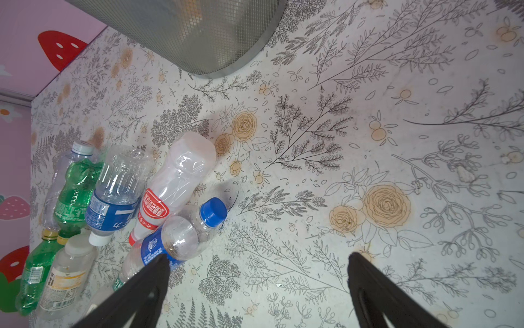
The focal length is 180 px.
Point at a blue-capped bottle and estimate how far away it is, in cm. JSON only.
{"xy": [181, 238], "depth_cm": 22.1}
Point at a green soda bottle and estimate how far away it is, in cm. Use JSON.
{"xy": [82, 173], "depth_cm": 33.5}
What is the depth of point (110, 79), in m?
0.407
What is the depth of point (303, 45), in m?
0.226
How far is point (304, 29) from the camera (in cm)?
22.7
